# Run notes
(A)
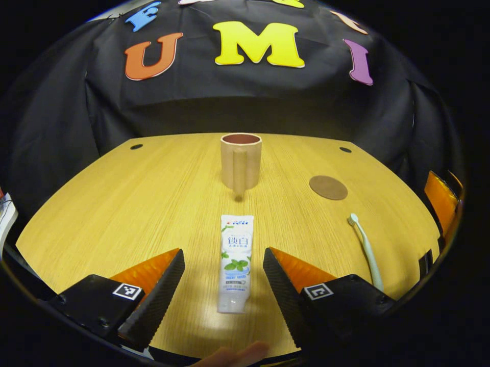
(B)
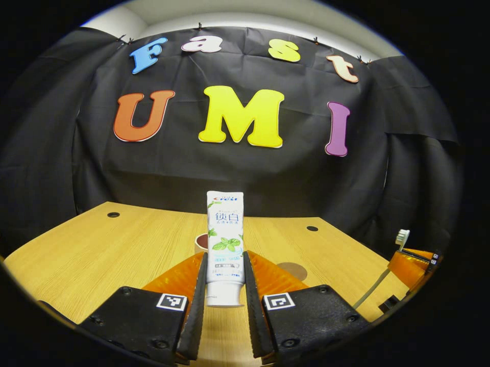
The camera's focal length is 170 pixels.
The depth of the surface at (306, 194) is 703 mm.
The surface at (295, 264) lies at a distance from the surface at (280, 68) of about 906 mm.
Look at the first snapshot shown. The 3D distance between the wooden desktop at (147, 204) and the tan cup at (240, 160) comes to 186 mm.
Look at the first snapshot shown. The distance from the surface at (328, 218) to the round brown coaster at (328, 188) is 101 mm.
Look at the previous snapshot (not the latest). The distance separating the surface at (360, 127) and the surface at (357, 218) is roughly 595 mm.
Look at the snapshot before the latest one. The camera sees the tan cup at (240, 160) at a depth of 247 mm.
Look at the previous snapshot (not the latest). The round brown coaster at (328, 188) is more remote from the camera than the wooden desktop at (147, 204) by 69 mm.
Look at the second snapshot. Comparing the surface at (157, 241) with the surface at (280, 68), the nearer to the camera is the surface at (157, 241).
